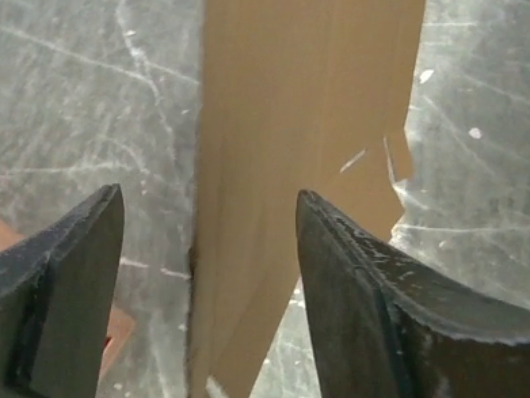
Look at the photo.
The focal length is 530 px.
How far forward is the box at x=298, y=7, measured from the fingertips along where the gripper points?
94 millimetres
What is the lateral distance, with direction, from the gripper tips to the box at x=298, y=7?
right: 31 millimetres
